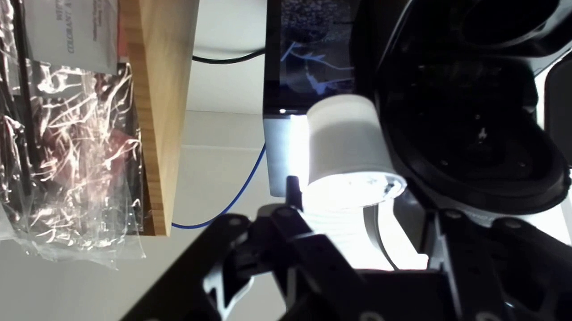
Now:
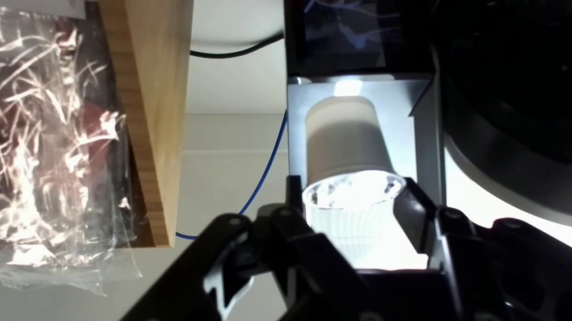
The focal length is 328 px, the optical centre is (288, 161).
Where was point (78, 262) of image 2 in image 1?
[100, 244]
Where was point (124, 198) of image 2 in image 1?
[136, 199]
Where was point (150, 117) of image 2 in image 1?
[159, 146]
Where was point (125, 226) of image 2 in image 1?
[136, 221]
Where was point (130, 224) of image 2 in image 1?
[140, 219]
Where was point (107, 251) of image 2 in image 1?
[120, 237]
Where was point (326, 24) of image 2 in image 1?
[297, 72]
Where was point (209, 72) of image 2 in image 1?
[207, 75]
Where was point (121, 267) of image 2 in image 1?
[131, 250]
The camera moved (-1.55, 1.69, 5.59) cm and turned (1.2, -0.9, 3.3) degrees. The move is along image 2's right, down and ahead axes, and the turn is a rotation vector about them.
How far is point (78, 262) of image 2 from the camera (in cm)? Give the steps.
Same point in image 1: (100, 244)
Lens distortion: small
With the camera's turn undone = (100, 244) rotated by (-1.2, 0.9, -3.3) degrees = (111, 261)
Shift in x = 111 - 78 = 33 px
Pixels from centre = 111 - 288 = -177 px
Depth = (focal length × move right - pixels from centre × move ahead) / shift = (328 × (-1.55) - (-177) × 5.59) / 33 = (-508.4 - (-989.43)) / 33 = 481.03 / 33 = 14.6 cm
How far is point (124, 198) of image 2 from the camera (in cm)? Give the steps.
Same point in image 1: (136, 199)
Lens distortion: small
With the camera's turn undone = (136, 199) rotated by (-1.2, 0.9, -3.3) degrees = (144, 214)
Shift in x = 144 - 124 = 20 px
Pixels from centre = 144 - 288 = -144 px
Depth = (focal length × move right - pixels from centre × move ahead) / shift = (328 × (-1.55) - (-144) × 5.59) / 20 = (-508.4 - (-804.96)) / 20 = 296.56 / 20 = 14.8 cm
